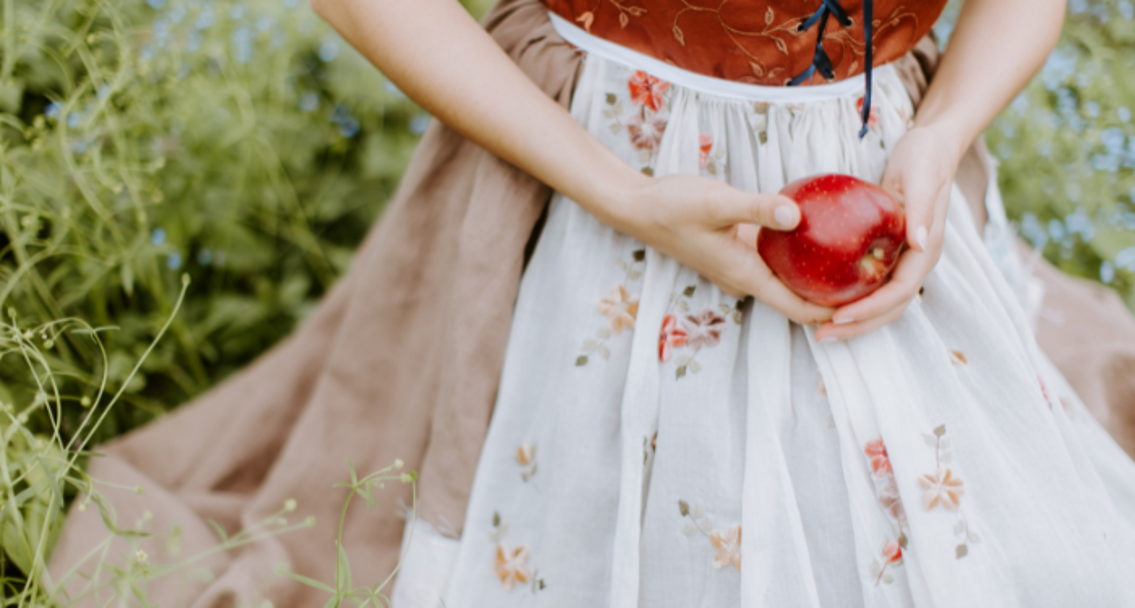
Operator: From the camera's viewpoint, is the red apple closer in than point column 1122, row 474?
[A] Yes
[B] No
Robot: [A]
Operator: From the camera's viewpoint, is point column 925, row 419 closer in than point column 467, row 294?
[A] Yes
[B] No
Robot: [A]
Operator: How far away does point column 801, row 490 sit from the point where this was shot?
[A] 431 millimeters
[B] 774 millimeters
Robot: [A]
